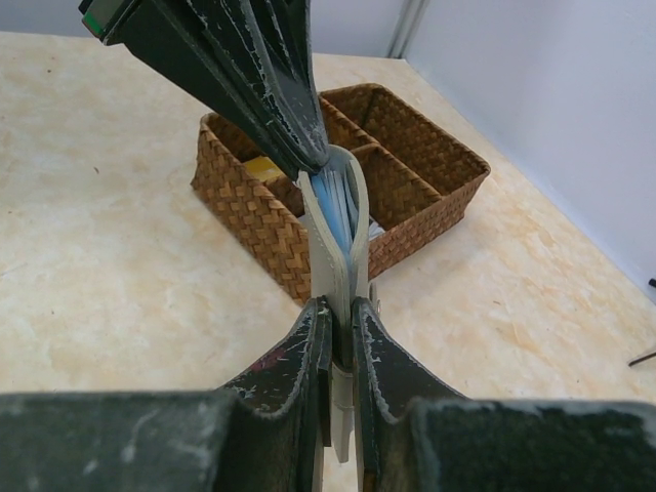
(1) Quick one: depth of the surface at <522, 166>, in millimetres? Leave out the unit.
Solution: 686
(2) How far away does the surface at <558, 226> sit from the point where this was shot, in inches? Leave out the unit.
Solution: 24
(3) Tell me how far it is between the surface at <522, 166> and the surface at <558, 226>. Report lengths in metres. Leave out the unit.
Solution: 0.13
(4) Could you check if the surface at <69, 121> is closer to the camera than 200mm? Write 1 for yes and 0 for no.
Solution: 0
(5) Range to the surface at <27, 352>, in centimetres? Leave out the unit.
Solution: 30
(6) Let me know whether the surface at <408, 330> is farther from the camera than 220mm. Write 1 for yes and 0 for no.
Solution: 1
